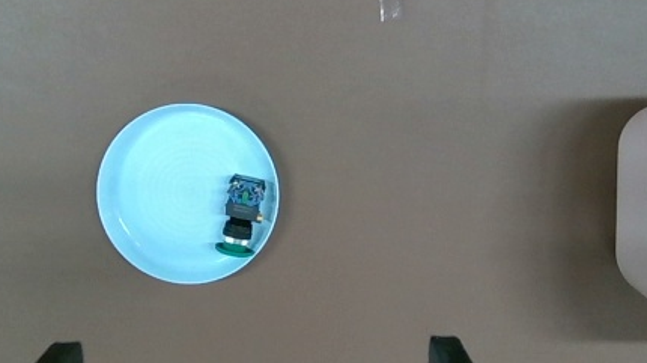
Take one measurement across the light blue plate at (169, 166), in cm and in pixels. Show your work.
Actual size ≈ 18.1 cm
Edge pixels: (188, 104), (188, 282)
Size in pixels = 282 − 104 = 178 px
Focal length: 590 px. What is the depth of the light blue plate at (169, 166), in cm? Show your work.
Distance from the camera = focal length × actual size ÷ size in pixels = 590 × 18.1 ÷ 178 = 60.0 cm
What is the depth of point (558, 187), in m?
0.592
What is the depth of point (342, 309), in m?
0.607
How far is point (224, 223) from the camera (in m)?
0.599
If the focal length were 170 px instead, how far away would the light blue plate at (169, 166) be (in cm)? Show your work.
Distance from the camera = focal length × actual size ÷ size in pixels = 170 × 18.1 ÷ 178 = 17.3 cm
